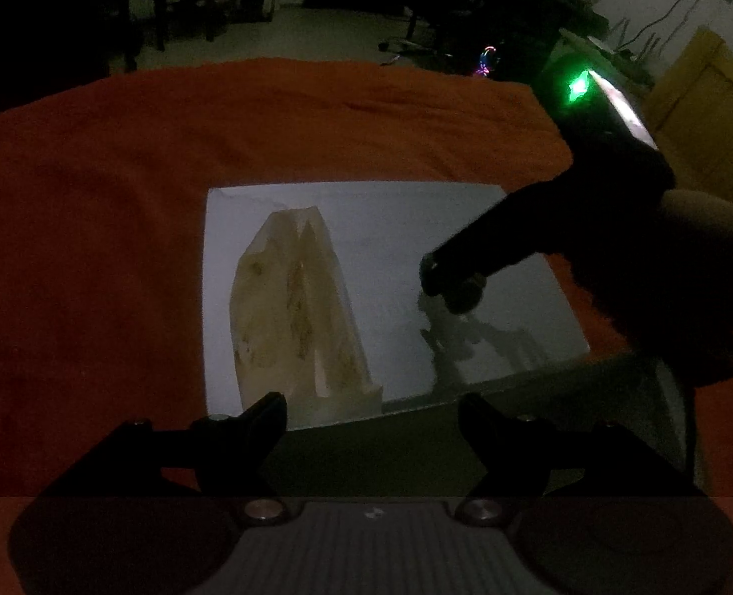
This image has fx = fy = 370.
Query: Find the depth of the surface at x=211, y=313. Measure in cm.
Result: 28.9 centimetres
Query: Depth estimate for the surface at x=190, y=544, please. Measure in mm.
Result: 45 millimetres
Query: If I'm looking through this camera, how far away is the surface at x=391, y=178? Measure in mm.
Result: 456 millimetres
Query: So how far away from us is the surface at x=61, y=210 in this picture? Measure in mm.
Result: 340 millimetres
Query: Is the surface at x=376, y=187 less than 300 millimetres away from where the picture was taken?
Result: no
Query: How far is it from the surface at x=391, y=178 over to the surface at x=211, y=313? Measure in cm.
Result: 28.3 centimetres
